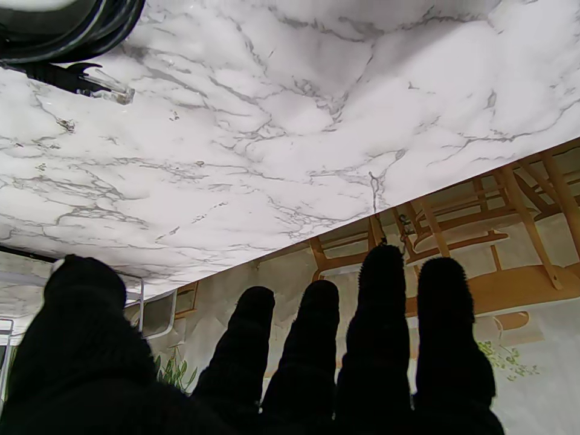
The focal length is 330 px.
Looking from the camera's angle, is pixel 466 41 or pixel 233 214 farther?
pixel 233 214

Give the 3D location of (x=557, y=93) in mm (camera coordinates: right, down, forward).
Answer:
(184, -85, 228)

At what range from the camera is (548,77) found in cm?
21.3

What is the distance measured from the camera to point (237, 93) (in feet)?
0.64

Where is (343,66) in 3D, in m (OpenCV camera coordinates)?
(0.030, -0.084, 0.189)

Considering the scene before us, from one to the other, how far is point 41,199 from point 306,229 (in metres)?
0.26

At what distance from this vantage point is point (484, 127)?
0.25 m

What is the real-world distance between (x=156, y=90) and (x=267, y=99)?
63 millimetres

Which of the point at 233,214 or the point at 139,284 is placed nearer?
the point at 233,214

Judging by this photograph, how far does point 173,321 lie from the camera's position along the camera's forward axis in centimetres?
84.0

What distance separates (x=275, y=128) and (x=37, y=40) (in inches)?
5.14

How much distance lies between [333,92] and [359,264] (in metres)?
0.47

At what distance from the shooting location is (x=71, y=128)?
20.5 centimetres

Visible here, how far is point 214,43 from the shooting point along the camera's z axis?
167mm

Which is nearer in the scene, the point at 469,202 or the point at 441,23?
the point at 441,23

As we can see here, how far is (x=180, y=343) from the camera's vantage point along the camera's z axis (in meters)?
0.80

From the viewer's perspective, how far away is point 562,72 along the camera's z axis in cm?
21.1
